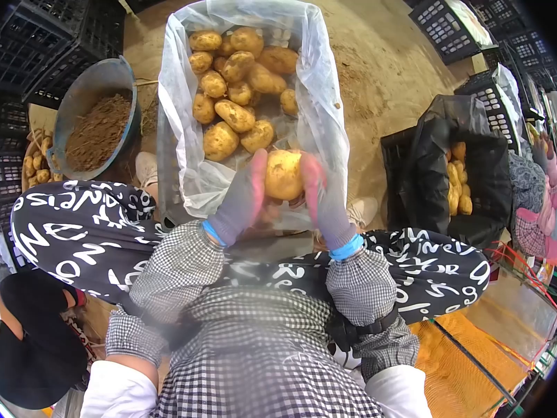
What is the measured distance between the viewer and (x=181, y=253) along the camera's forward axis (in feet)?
0.845

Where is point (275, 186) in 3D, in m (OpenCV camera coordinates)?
(-0.004, -0.031, 0.295)

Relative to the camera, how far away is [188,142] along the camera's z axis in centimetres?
46.1

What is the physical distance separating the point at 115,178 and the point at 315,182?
67.8 centimetres

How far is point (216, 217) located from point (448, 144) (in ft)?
1.808

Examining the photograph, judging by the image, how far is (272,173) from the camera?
0.289 m

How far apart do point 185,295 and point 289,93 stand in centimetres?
52.9

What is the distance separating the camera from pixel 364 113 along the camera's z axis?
644mm

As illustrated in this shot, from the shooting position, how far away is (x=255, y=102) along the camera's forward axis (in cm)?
55.3

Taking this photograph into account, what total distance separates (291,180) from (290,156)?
0.106 ft

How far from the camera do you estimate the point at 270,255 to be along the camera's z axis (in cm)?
47.4

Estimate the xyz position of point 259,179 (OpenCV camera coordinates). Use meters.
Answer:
(-0.025, -0.040, 0.284)

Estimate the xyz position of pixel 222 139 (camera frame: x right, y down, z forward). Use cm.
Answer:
(-14.3, -18.0, 52.3)

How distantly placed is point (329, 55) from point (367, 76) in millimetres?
409

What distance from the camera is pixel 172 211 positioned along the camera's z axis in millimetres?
359

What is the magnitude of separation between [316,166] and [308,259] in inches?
9.42

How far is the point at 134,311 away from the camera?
23.3 centimetres

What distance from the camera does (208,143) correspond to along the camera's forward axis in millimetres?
531
